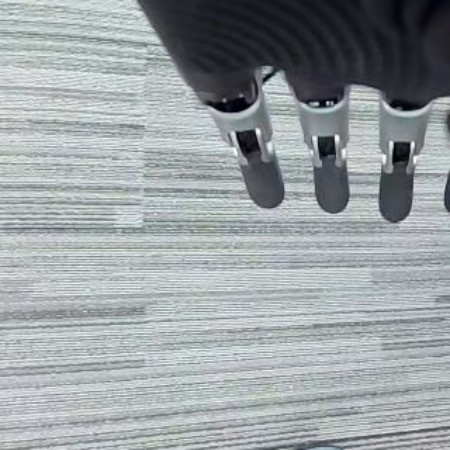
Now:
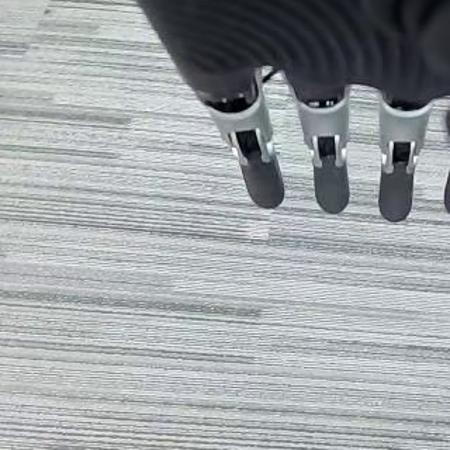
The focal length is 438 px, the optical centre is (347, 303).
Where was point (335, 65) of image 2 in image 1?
on the gripper
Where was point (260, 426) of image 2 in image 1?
[162, 432]
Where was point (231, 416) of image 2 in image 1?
[126, 428]
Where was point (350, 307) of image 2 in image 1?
[247, 291]
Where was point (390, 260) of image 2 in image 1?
[285, 238]
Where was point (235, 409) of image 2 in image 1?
[130, 419]
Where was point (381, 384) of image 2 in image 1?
[289, 368]
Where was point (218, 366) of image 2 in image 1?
[103, 375]
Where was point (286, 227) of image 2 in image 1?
[162, 210]
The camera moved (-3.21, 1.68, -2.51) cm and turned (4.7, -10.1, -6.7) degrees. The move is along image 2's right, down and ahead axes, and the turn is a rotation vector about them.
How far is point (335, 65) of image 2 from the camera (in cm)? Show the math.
In image 1: it moves with the camera, so can't triangulate
Estimated depth ≈ 8.4 cm
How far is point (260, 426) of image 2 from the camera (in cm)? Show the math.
In image 1: (162, 432)
Lens distortion: small
Without the rotation = (162, 432) rotated by (-4.7, 10.1, 6.7) degrees = (229, 446)
Disparity in x = 229 - 260 = -31 px
Pixels from centre = 229 - 347 = -118 px
Depth = (focal length * move right - pixels from centre * move ahead) / disparity = (438 * (-3.21) - (-118) * (-2.51)) / (-31) = (-1405.98 - 296.18) / (-31) = -1702.16 / (-31) = 54.9 cm
